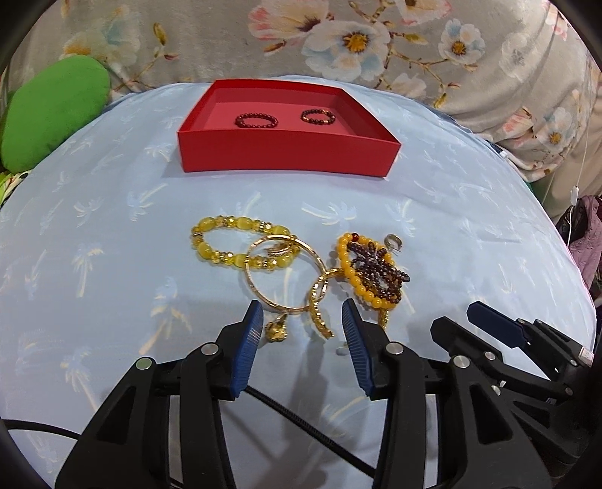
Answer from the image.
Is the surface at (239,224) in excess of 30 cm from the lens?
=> nope
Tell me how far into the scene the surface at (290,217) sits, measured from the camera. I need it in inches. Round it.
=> 8 in
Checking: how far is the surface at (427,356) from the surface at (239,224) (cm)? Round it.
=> 18 cm
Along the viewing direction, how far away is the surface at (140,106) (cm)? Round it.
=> 32 cm
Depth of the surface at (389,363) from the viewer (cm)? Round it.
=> 7 cm
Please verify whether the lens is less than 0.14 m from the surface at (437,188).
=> nope
